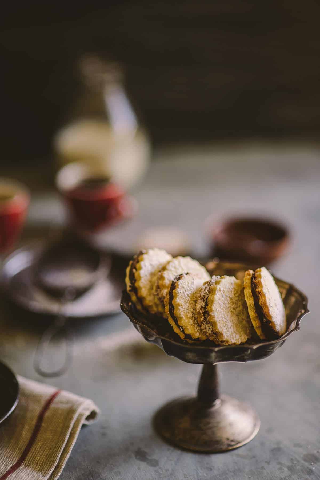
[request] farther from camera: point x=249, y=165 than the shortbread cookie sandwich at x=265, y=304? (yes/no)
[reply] Yes
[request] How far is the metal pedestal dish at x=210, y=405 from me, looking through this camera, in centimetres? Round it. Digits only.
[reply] 64
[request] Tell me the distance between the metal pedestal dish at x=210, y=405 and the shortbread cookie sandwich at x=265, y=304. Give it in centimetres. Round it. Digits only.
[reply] 12
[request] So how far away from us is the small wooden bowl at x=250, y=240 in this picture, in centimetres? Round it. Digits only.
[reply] 88
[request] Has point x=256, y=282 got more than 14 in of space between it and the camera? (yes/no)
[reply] Yes
